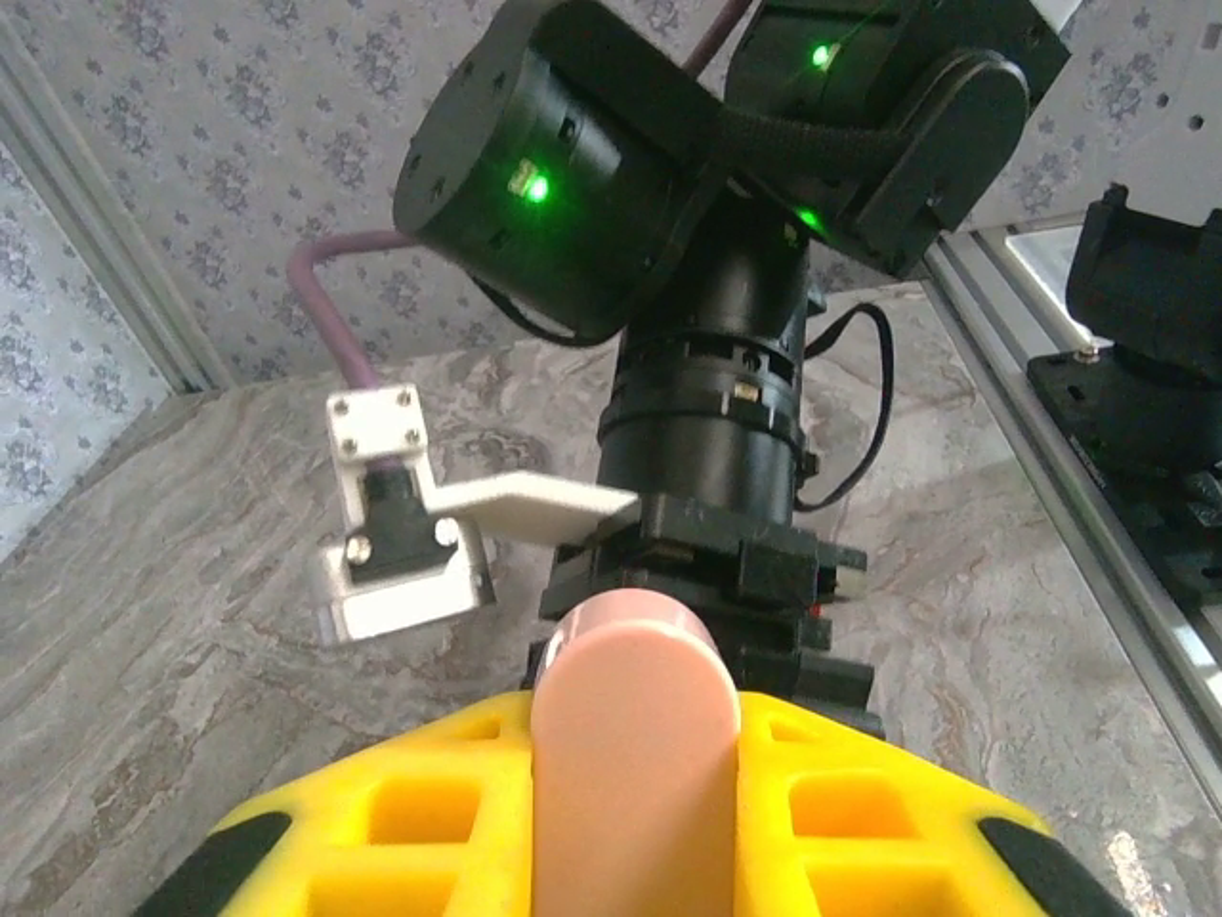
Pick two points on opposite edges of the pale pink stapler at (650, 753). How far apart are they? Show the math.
True span ≈ 2.0 cm
Edge pixels: (533, 753), (736, 753)
Span in the image = 736 − 533 = 203 px
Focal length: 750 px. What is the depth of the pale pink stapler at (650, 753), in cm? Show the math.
Depth = focal length × true span ÷ span in the image = 750 × 2.0 ÷ 203 = 7.4 cm
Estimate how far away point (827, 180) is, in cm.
19.3
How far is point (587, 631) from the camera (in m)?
0.075
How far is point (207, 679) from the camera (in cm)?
42.6
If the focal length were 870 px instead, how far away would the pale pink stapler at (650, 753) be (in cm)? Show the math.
Depth = focal length × true span ÷ span in the image = 870 × 2.0 ÷ 203 = 8.6 cm
